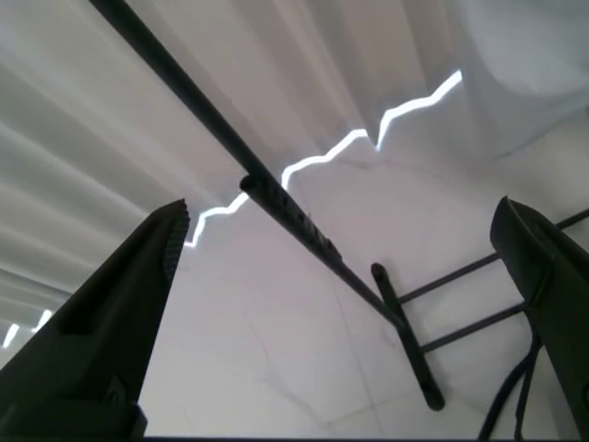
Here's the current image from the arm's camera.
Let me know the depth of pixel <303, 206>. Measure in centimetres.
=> 139.0
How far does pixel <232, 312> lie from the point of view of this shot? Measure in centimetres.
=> 131.9
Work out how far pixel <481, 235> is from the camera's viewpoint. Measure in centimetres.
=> 106.9
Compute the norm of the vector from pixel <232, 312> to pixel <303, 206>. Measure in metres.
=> 0.427
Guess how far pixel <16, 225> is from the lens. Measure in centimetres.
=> 128.0
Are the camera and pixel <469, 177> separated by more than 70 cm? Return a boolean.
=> true
